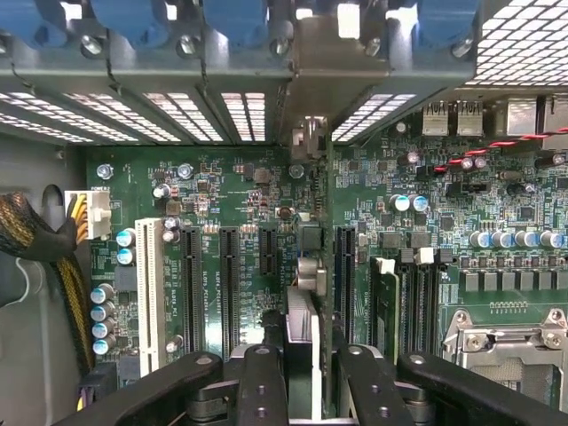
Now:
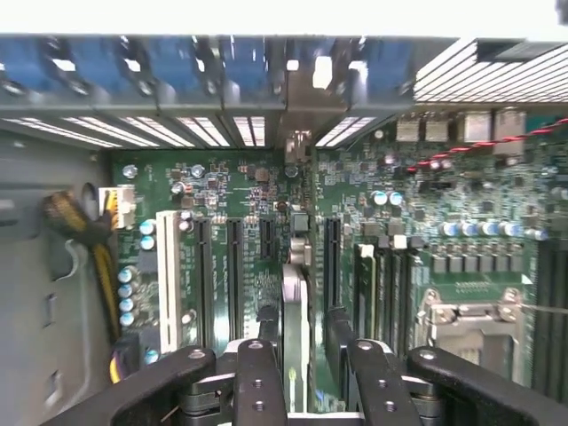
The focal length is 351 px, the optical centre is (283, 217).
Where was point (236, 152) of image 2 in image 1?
[231, 148]
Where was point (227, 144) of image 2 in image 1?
[220, 138]
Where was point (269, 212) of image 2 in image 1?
[270, 220]
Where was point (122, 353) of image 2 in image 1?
[91, 391]
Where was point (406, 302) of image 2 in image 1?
[431, 326]
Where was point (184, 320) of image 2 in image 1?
[169, 348]
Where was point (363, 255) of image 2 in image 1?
[382, 271]
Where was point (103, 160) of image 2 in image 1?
[73, 158]
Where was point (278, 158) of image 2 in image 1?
[281, 156]
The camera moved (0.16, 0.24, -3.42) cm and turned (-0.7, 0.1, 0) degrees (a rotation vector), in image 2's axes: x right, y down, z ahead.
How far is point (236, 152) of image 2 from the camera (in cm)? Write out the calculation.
Same point in image 1: (231, 148)
Lens distortion: small
With the camera's turn undone = (231, 148) rotated by (0.7, -0.1, 0) degrees = (230, 144)
Parallax in y = 144 − 152 = -8 px, too small to triangulate
Estimated depth ≈ 21.7 cm
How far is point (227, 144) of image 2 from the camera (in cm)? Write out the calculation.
Same point in image 1: (220, 138)
Lens distortion: small
With the camera's turn undone = (220, 138) rotated by (0.7, -0.1, 0) degrees = (219, 133)
Parallax in y = 133 − 144 = -11 px
Pixels from centre = 133 − 217 = -84 px
Depth = (focal length × move down − pixels from centre × move ahead) ÷ parallax = (351 × 0.24 − (-84) × (-3.42)) ÷ (-11) = (84.24 − 287.28) ÷ (-11) = -203.04 ÷ (-11) = 18.5 cm
